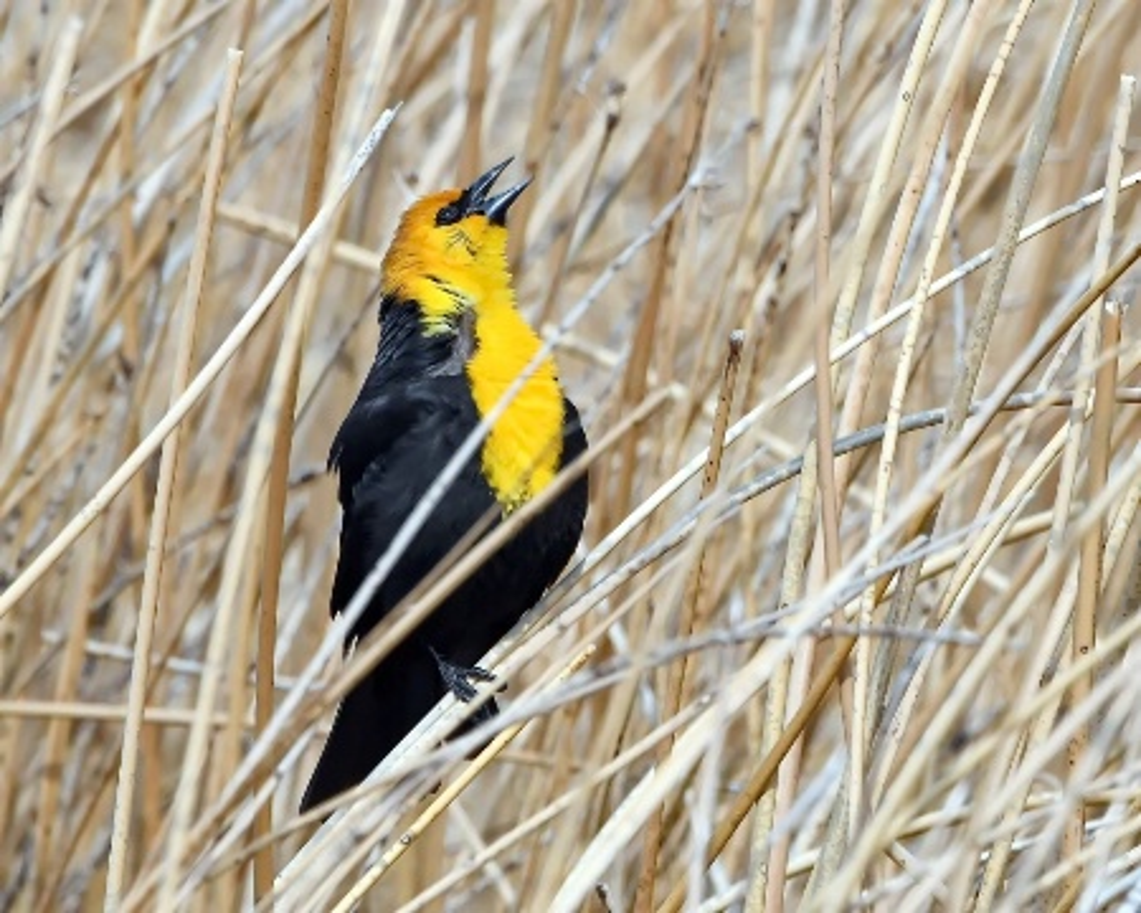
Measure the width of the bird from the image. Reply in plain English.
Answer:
The width across the bird works out to 88 millimetres.
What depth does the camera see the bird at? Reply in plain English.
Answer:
From the viewpoint of this photo, the bird is 955 millimetres away.
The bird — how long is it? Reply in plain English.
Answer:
The length of the bird is about 215 millimetres.
